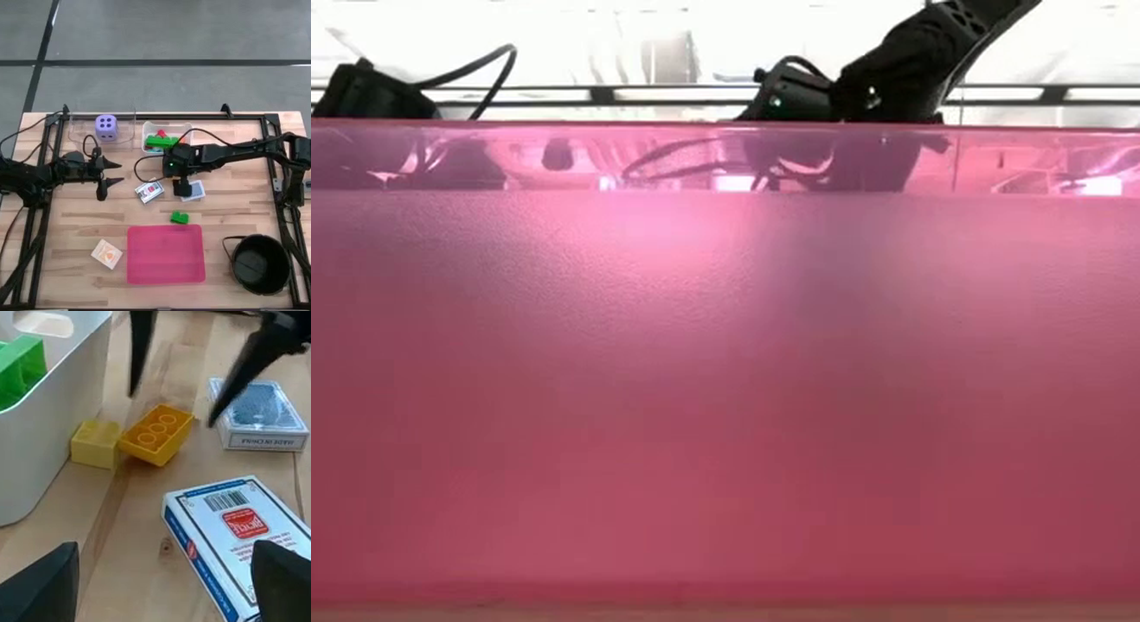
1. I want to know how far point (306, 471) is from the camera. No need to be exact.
Roughly 31 cm
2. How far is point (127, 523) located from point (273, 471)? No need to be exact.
Roughly 13 cm
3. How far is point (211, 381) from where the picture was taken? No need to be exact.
Roughly 38 cm
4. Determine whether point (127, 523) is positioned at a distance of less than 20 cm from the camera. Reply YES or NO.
NO
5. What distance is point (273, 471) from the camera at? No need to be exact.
Roughly 30 cm
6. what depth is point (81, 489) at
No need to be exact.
Roughly 27 cm
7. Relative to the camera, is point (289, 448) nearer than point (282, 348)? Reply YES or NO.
NO
